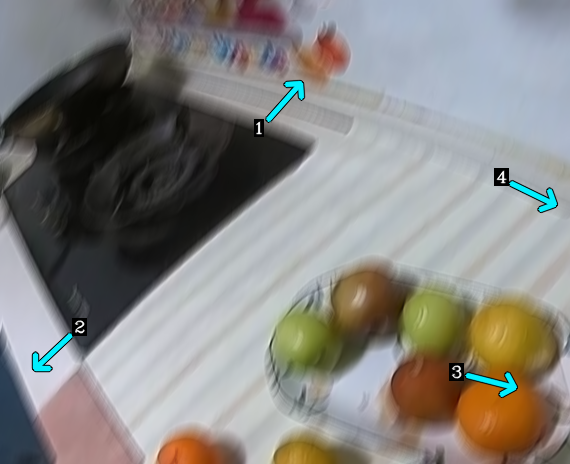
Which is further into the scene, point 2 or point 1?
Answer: point 1
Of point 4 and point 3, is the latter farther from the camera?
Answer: No.
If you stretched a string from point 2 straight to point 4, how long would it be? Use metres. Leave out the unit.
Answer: 0.664
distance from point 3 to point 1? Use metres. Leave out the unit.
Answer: 0.594
